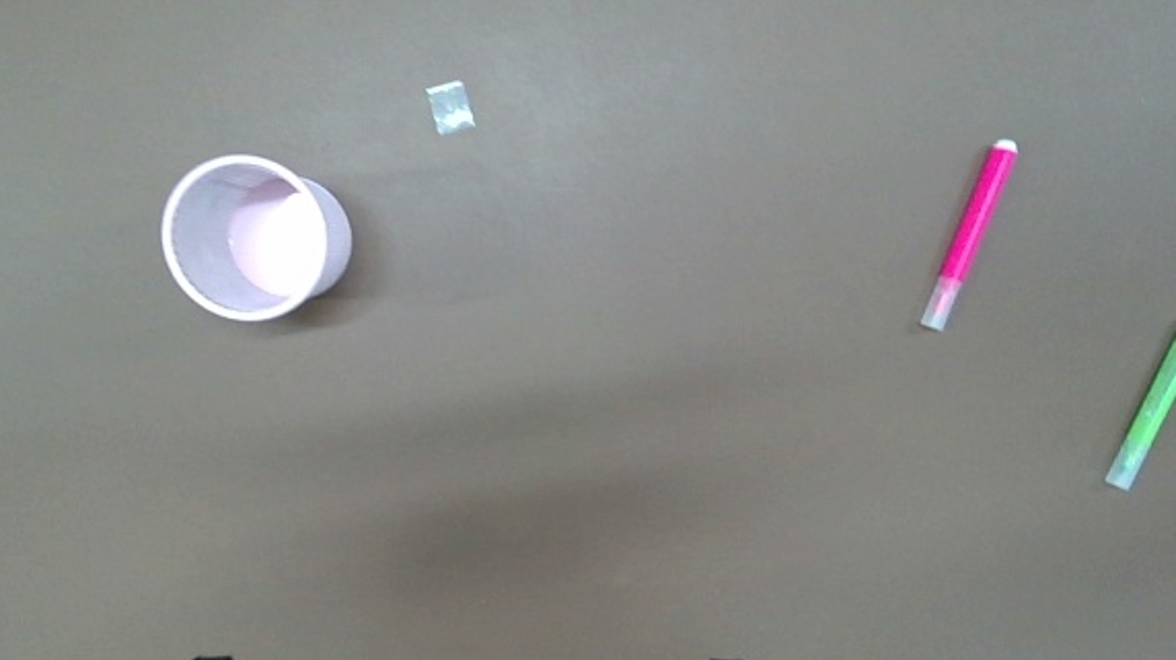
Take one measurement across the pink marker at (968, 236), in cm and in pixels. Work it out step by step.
Physical size ≈ 13.1 cm
Edges: (931, 327), (1009, 141)
Apparent size = √((1009 − 931)² + (327 − 141)²) = 202 px
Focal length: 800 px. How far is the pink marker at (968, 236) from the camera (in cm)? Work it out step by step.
Distance = focal length × physical size ÷ apparent size = 800 × 13.1 ÷ 202 = 51.9 cm
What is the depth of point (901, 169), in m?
0.531
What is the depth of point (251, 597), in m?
0.572
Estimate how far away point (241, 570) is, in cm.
56.8
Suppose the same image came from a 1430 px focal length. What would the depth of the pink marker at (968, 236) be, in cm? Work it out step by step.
Distance = focal length × physical size ÷ apparent size = 1430 × 13.1 ÷ 202 = 92.7 cm
